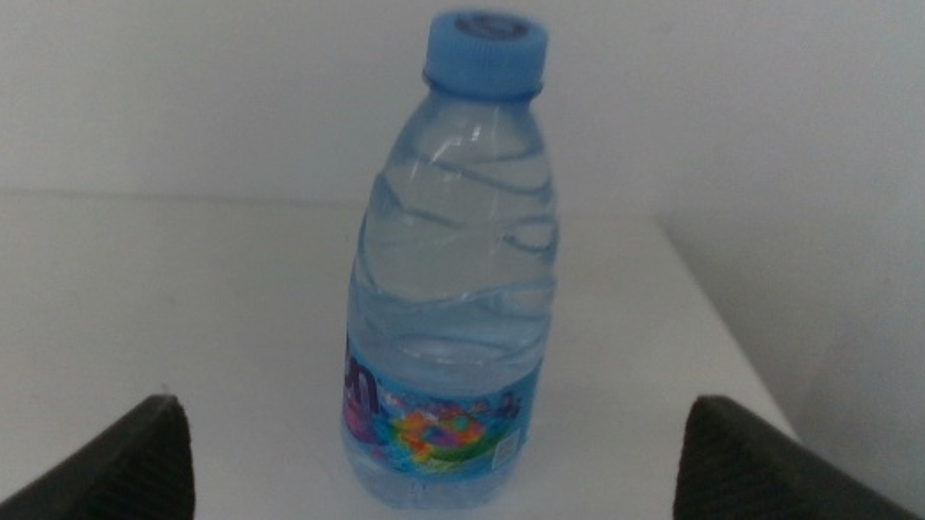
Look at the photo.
Prompt: Is the target, the bottle at (455, 280), left or right of where the fingers are?
Response: It's right for the bottle at (455, 280).

